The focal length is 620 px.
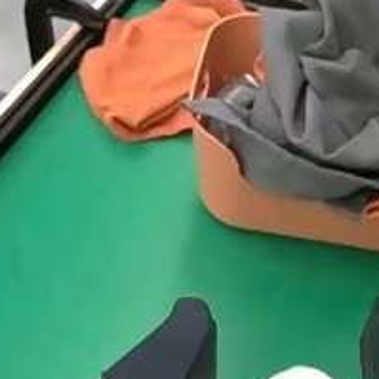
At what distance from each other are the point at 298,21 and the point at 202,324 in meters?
0.47

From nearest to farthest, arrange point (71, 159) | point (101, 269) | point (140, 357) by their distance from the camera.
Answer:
point (140, 357), point (101, 269), point (71, 159)

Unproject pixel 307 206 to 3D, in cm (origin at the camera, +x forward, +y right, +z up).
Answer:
(52.9, 10.3, -1.5)

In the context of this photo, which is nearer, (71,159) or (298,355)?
(298,355)

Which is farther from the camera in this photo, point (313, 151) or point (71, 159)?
point (71, 159)

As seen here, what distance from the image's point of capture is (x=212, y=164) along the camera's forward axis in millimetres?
529

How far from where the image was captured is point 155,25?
772 mm

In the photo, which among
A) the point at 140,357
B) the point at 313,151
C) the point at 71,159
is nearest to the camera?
the point at 140,357

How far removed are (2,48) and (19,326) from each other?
71.62 inches

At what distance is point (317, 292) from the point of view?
0.54 meters

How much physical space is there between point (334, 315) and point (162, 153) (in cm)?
24.9

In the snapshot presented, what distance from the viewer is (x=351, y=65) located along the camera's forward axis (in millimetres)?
495

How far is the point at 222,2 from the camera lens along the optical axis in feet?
2.67

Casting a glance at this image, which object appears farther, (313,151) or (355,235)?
(355,235)

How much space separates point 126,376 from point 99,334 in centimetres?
44.0

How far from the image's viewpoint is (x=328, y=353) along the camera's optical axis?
49.2 cm

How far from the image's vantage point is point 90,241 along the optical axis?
566mm

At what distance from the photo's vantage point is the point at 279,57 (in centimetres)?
50.9

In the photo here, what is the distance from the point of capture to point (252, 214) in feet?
1.81

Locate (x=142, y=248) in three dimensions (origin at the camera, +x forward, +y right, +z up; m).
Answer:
(0.562, -0.042, -0.054)

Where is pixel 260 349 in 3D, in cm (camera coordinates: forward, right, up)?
(49.3, 5.8, -13.0)

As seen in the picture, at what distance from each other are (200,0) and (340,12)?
311 millimetres

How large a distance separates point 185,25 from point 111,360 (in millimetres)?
450
